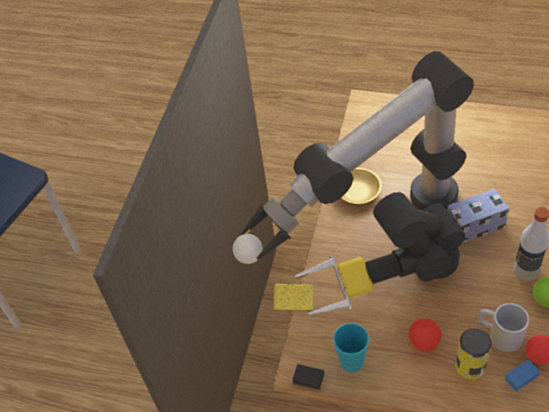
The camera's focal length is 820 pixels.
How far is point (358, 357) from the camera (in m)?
1.800
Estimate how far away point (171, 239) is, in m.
2.009
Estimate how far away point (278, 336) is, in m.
2.991
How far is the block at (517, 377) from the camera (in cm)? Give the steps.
Physical span ≈ 6.9 cm
Endpoints: (509, 384), (534, 367)
Span in the image = √((534 − 509)² + (384 − 367)²) = 30 px
Distance from the camera = focal length × physical span / span in the image = 820 × 6.9 / 30 = 188.6 cm
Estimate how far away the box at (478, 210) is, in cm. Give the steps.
Physical span ≈ 10.2 cm
Endpoints: (473, 197), (487, 234)
Span in the image = √((487 − 473)² + (234 − 197)²) = 40 px
Distance from the camera = focal length × physical span / span in the image = 820 × 10.2 / 40 = 209.1 cm
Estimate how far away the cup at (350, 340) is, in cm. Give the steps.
Physical span ≈ 11.0 cm
Endpoints: (344, 370), (354, 323)
Span in the image = √((354 − 344)² + (370 − 323)²) = 48 px
Distance from the camera = focal length × physical span / span in the image = 820 × 11.0 / 48 = 187.9 cm
